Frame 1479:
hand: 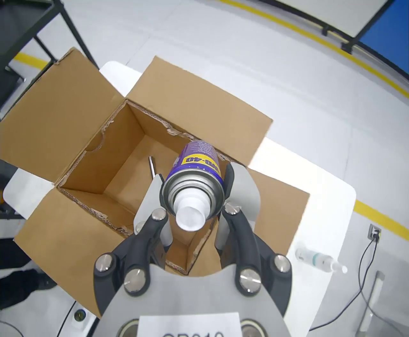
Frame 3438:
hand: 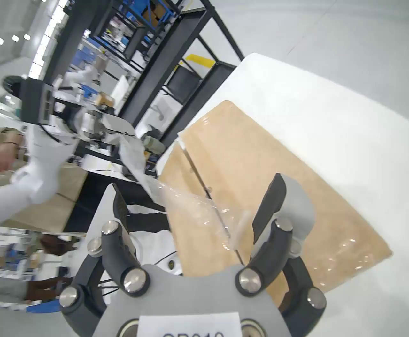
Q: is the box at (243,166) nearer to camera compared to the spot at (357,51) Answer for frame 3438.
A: yes
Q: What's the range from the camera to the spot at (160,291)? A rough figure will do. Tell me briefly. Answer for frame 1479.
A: 57 millimetres or so.
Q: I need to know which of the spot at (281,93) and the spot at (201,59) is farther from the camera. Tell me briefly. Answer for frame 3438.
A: Farther: the spot at (201,59)
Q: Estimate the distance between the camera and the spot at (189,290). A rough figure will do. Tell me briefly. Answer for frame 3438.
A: Roughly 55 millimetres from the viewpoint.
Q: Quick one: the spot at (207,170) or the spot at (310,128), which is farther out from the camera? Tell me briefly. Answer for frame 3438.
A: The spot at (310,128), by depth.
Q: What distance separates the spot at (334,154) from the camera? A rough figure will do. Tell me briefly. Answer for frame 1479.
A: 1187 millimetres or so.
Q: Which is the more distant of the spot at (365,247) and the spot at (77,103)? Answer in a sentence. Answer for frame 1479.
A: That's the spot at (365,247).
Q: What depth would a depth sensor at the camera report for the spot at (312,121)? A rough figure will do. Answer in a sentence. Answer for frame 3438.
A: I'd estimate 330 millimetres.
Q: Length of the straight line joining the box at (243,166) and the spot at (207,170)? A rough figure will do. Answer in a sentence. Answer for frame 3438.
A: It comes to 57 millimetres.
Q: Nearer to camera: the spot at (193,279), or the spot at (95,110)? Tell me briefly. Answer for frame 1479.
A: The spot at (193,279), it seems.
